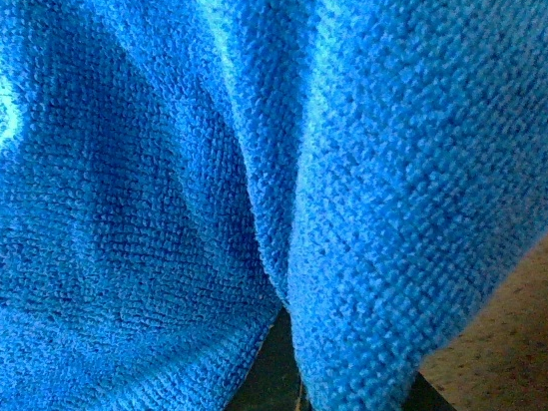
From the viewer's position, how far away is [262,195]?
0.069 m

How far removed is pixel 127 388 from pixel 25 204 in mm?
47

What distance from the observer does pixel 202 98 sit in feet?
0.251

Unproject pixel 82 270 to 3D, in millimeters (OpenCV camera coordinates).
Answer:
(-38, 13, 78)

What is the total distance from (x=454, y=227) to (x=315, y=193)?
21mm

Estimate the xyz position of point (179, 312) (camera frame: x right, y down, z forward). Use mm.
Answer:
(-20, 23, 86)

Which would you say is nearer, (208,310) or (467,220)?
(467,220)

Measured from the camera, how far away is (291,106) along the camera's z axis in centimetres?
6.4

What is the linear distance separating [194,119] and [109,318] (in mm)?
45

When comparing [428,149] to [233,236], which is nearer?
[428,149]

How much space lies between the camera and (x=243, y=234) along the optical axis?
0.083 meters

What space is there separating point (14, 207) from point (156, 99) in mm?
32

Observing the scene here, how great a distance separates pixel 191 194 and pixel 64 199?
0.023 meters

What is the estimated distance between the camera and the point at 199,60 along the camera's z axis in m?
0.073

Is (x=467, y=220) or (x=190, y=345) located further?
(x=190, y=345)

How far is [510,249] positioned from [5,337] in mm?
101

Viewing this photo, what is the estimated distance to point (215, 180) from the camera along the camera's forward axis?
0.262 feet

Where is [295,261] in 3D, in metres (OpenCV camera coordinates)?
(0.004, 0.009, 0.066)

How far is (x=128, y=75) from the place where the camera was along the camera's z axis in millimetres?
78

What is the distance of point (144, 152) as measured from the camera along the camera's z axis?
3.10 inches

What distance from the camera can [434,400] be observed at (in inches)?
2.37
